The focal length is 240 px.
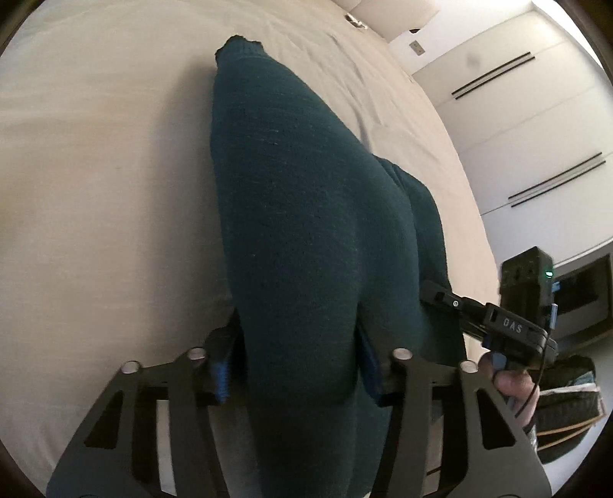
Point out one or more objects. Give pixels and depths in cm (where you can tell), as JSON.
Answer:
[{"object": "beige fabric-covered bed", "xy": [95, 191]}, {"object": "dark teal knitted garment", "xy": [306, 229], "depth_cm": 9.6}]

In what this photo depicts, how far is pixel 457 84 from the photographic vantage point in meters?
1.51

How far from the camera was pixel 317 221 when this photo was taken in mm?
99

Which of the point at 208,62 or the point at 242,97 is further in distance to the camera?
the point at 208,62

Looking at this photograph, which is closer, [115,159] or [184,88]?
[115,159]

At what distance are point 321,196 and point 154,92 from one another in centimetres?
13.6

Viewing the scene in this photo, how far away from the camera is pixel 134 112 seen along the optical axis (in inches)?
3.95

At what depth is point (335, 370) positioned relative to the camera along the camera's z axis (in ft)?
0.28

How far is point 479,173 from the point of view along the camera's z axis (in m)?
1.55

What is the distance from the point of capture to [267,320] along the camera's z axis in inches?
3.44

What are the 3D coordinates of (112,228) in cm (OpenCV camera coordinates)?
(-8.6, -1.0, 8.4)

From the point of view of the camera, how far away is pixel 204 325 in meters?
0.10

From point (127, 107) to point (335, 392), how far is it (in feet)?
0.63

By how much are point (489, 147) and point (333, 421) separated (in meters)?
2.31

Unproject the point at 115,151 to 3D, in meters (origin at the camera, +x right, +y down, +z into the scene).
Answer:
(-0.098, -0.053, 0.090)

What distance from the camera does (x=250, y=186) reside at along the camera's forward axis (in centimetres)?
9.7

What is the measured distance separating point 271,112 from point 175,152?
6.0cm
